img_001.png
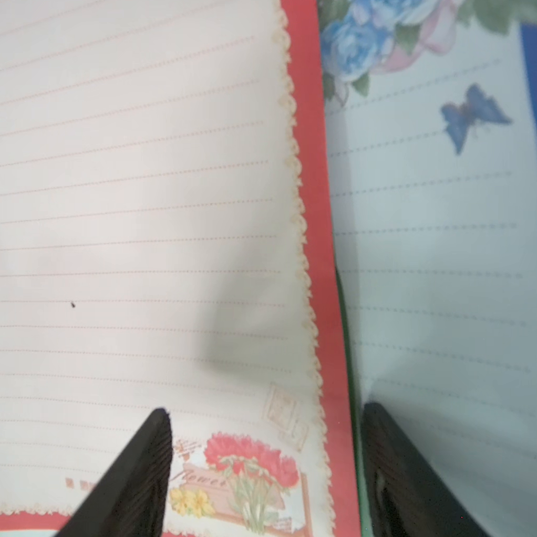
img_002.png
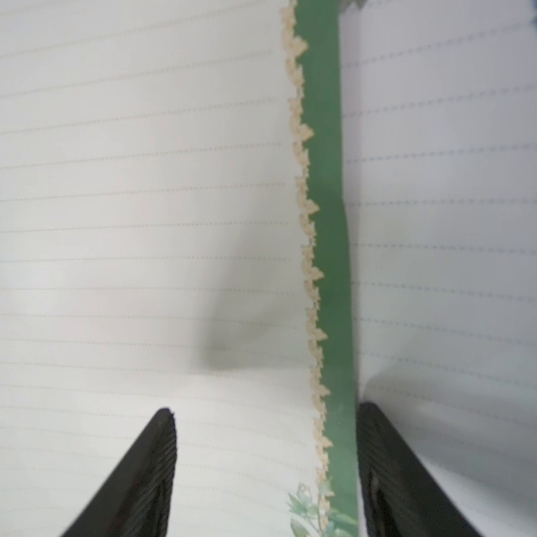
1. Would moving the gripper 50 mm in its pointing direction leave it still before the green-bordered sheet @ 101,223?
no
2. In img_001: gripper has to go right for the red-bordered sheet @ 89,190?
no
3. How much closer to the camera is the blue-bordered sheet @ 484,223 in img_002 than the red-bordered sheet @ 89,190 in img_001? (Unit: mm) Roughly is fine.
36 mm
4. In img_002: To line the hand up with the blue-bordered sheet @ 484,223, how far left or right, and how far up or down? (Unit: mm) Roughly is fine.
right 45 mm and up 56 mm
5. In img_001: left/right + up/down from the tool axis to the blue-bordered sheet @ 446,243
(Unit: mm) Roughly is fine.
right 38 mm and up 52 mm
